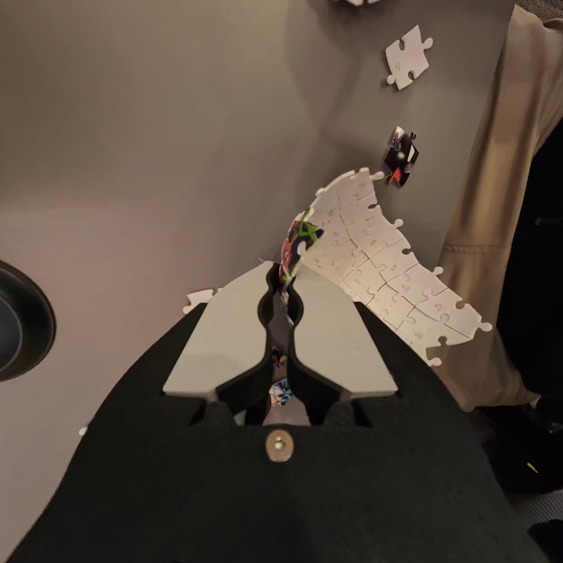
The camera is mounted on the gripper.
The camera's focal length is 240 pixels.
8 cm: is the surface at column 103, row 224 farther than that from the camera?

Yes

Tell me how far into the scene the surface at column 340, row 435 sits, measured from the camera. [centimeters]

5.1

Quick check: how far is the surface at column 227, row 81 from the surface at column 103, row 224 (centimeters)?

12.0

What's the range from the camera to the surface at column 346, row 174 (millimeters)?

131

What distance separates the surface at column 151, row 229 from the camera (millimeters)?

160

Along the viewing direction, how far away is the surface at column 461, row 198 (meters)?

0.232

